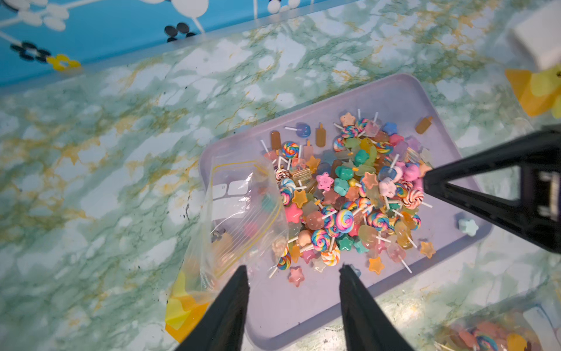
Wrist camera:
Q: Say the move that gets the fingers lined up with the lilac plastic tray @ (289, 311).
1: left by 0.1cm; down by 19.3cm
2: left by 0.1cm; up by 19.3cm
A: 1
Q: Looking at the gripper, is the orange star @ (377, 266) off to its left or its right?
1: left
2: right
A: 2
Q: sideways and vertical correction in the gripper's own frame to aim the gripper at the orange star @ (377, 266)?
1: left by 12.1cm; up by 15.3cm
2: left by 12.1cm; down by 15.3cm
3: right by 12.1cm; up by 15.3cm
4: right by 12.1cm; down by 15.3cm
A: 4
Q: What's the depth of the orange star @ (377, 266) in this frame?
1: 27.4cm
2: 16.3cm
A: 1
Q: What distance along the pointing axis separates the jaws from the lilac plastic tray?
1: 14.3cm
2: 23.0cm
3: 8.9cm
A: 3
